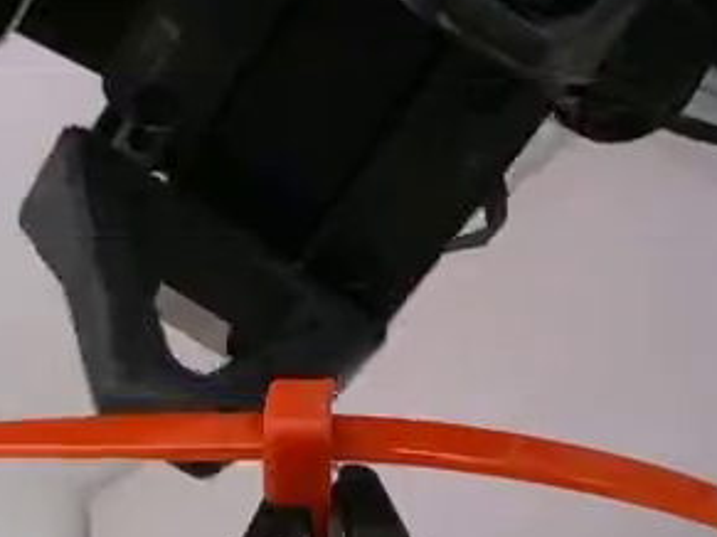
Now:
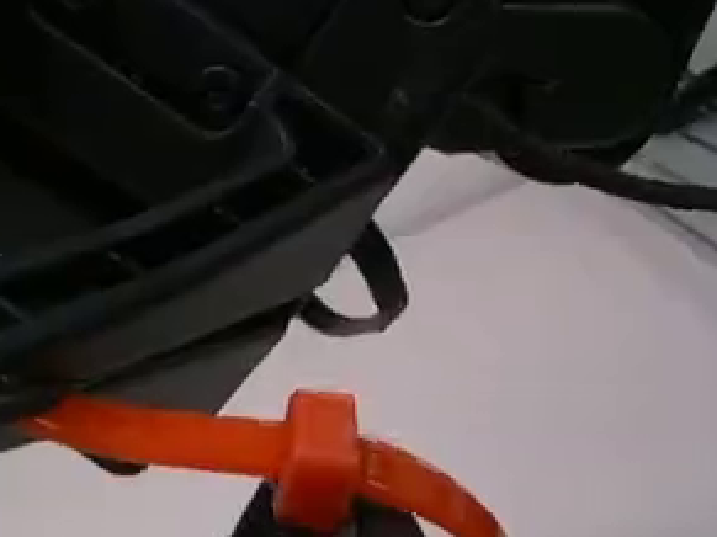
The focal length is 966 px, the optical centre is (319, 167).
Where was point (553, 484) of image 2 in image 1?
[712, 427]
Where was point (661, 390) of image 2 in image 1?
out of view
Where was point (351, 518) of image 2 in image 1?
on the gripper
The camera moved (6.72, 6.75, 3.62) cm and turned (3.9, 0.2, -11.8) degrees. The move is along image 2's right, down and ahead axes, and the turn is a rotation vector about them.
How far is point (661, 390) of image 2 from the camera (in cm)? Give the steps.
Match in image 1: out of view, so can't triangulate
Depth ≈ 57.6 cm
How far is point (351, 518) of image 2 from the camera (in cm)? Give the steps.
Match in image 1: it moves with the camera, so can't triangulate
Depth ≈ 8.1 cm
